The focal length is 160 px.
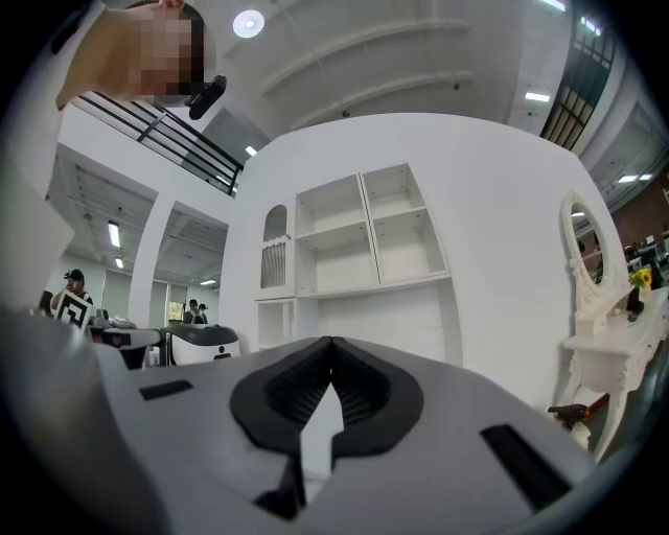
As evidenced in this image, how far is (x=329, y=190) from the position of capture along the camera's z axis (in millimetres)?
934

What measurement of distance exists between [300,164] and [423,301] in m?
1.653

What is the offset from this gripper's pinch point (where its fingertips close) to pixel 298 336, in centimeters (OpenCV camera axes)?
(-16.1, 30.1, 59.4)

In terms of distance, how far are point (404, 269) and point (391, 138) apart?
43.67 inches

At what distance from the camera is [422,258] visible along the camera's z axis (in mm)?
806

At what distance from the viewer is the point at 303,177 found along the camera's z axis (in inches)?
54.49

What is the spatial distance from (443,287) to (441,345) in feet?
1.051

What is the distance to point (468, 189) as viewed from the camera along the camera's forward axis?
734 millimetres

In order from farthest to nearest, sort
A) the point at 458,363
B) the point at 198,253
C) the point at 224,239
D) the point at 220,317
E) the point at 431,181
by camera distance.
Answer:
the point at 198,253 → the point at 224,239 → the point at 220,317 → the point at 431,181 → the point at 458,363

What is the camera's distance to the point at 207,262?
3.875 meters

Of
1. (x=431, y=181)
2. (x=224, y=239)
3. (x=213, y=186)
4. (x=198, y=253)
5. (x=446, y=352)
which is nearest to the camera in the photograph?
(x=446, y=352)

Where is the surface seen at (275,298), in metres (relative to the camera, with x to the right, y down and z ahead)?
(-0.307, 0.188, 0.792)

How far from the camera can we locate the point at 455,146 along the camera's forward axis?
0.824 meters

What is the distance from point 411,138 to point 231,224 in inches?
88.44

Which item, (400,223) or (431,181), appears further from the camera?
(431,181)

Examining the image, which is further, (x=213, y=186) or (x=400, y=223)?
(x=213, y=186)

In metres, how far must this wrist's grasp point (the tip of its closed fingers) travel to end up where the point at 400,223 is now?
0.782

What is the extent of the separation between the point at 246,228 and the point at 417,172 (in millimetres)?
1737

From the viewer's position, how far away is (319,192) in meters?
0.948

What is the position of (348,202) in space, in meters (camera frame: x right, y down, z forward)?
(0.103, -0.419, 1.047)

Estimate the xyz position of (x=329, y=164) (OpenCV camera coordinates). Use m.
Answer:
(-0.035, -0.878, 1.277)

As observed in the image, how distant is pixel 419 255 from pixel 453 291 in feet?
1.058

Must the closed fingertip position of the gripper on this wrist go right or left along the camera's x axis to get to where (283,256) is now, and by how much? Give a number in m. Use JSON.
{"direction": "left", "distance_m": 0.265}

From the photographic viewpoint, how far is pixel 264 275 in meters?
0.859

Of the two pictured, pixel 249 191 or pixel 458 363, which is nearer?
pixel 458 363

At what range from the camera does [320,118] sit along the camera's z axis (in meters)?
3.553

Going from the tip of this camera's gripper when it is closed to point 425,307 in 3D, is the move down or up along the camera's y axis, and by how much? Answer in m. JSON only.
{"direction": "down", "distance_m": 0.187}
